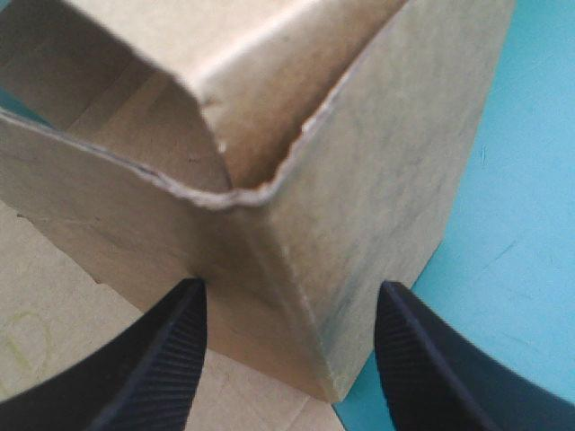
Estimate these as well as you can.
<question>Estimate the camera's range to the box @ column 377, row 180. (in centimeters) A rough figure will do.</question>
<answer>11 cm</answer>
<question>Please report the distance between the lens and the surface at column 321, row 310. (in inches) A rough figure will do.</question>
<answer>5 in</answer>
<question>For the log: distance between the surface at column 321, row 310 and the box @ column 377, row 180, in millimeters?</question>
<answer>38 mm</answer>
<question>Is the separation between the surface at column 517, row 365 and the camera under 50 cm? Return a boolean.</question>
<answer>True</answer>
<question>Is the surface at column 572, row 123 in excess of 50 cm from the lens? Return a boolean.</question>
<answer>False</answer>
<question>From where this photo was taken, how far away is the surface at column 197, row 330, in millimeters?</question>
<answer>110 mm</answer>
